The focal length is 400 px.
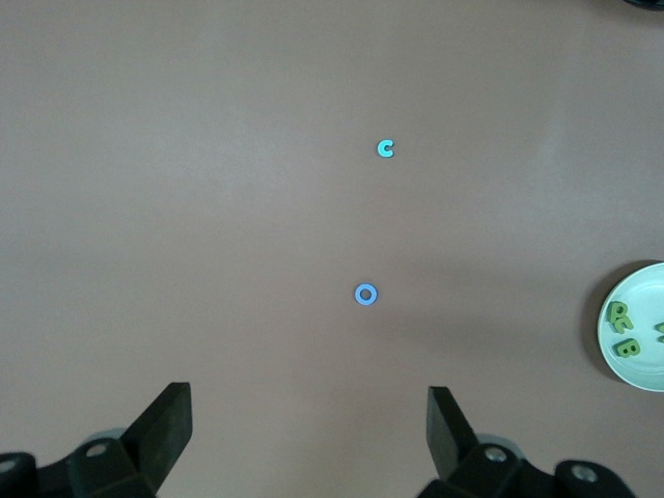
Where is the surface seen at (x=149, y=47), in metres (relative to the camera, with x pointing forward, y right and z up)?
(0.595, -0.277, 0.308)

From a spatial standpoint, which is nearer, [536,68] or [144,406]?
[536,68]

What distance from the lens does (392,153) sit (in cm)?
60.0

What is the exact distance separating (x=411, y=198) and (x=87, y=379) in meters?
0.600

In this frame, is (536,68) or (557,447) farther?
(557,447)

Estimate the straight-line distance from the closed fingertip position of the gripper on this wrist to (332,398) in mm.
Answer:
512

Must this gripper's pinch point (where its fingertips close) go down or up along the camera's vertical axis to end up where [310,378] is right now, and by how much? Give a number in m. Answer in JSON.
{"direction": "down", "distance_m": 0.138}

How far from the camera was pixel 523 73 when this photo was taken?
1.911ft

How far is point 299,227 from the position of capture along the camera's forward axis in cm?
61.8

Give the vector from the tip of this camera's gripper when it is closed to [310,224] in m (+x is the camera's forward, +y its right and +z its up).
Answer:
(0.453, -0.027, 0.106)

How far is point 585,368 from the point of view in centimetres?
62.8

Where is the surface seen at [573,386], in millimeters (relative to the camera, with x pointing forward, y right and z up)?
(632, 377, -211)

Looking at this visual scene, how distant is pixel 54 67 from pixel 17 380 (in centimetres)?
50.5

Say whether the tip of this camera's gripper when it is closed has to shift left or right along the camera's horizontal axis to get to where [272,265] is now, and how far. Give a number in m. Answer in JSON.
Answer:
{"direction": "left", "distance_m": 0.087}

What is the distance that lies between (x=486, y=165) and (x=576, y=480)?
1.852 feet

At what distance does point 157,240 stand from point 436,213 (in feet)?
1.424

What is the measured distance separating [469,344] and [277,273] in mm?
321

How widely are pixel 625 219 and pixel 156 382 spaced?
77.7 centimetres

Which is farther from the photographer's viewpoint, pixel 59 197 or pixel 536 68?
pixel 59 197

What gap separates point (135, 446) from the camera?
0.380 feet

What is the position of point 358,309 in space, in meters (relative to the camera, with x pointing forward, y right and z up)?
(0.629, 0.036, -0.088)

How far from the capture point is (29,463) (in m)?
0.110

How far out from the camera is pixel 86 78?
0.604 m

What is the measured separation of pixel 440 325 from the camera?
62.8cm

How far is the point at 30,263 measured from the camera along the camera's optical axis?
63.8 centimetres
